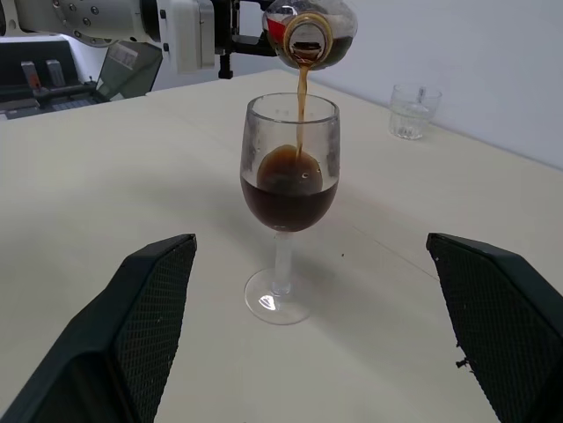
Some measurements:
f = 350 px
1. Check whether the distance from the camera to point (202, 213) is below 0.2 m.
nope
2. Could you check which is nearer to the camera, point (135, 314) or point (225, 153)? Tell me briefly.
Point (135, 314) sits closer.
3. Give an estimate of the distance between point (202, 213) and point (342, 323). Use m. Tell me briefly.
Around 0.205 m, point to point.
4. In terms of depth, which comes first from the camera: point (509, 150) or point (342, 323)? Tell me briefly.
It's point (342, 323).
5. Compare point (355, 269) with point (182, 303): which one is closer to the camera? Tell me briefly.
The closer one is point (182, 303).
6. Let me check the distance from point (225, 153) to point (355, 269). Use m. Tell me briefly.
The distance is about 0.283 m.
